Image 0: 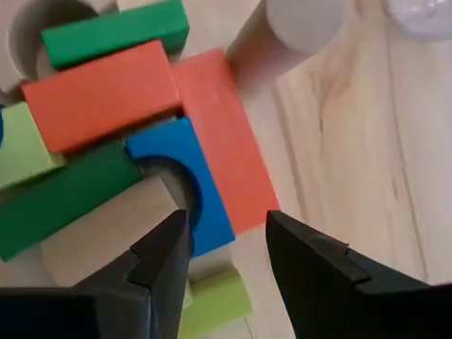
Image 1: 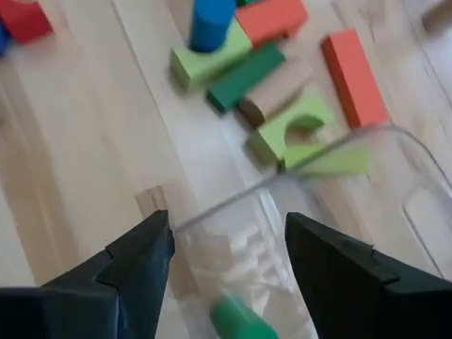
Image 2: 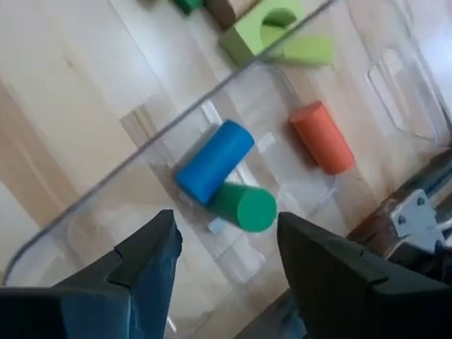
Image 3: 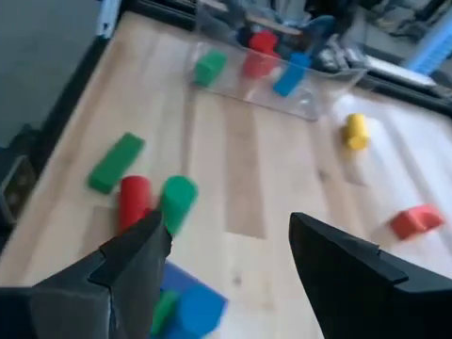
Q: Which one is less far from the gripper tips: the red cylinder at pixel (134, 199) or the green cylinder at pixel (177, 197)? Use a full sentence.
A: Weighing the red cylinder at pixel (134, 199) against the green cylinder at pixel (177, 197), the one closer to the hand is the green cylinder.
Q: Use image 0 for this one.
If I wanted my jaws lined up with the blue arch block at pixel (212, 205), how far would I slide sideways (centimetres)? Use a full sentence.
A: To be in line with the blue arch block at pixel (212, 205), the fingertips should slide 0.6cm to the left.
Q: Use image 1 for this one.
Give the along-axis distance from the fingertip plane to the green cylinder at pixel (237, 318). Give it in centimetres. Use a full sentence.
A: In the gripper's forward direction, the gap from the tips to the green cylinder at pixel (237, 318) measures 5.3cm.
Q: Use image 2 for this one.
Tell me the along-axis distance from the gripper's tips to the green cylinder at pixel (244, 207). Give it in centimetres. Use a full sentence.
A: Looking down the gripper's axis, the fingertips are behind the green cylinder at pixel (244, 207) by 8.0cm.
